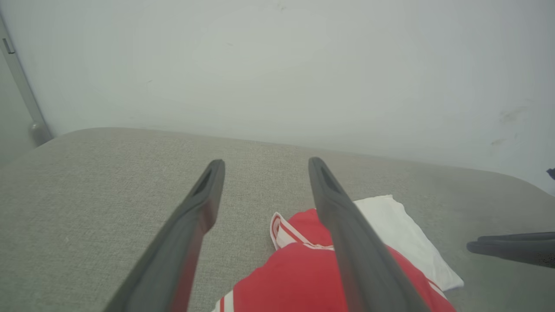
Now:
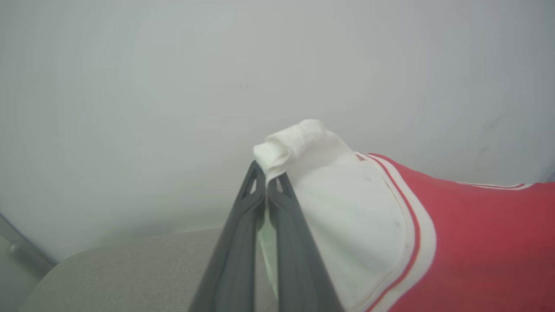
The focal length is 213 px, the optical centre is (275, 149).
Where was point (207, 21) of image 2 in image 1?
out of view
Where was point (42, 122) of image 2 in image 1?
[75, 16]
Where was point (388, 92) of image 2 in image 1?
[398, 37]
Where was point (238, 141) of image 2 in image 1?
[251, 64]
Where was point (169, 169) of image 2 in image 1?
[182, 83]
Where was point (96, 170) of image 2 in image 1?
[115, 74]
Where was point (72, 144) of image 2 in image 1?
[98, 42]
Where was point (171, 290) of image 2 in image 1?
[171, 157]
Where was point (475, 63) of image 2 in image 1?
[484, 22]
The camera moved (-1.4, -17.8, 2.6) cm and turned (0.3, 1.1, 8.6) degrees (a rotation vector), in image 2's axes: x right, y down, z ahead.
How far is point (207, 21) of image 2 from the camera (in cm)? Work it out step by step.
Match in image 1: out of view, so can't triangulate
Estimated depth ≈ 37.5 cm
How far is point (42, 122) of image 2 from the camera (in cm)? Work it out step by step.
Match in image 1: (75, 16)
Lens distortion: too large to triangulate
Estimated depth ≈ 43.2 cm
